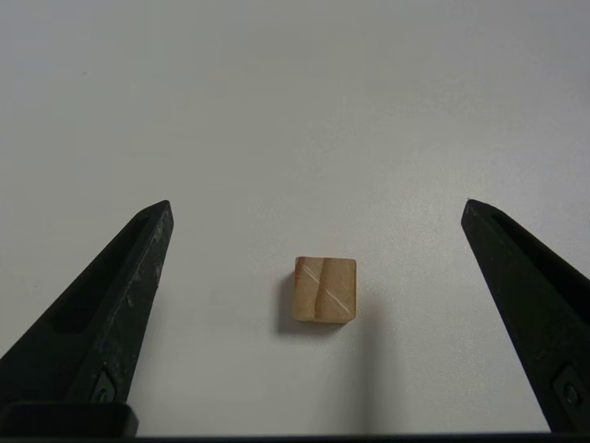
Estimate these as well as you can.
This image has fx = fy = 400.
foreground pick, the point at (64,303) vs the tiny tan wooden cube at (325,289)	The point at (64,303).
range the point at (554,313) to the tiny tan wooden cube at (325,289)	9 cm.
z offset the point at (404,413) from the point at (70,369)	10 cm.
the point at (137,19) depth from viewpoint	24 cm.
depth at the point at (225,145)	21 cm.
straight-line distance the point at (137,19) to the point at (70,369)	23 cm.
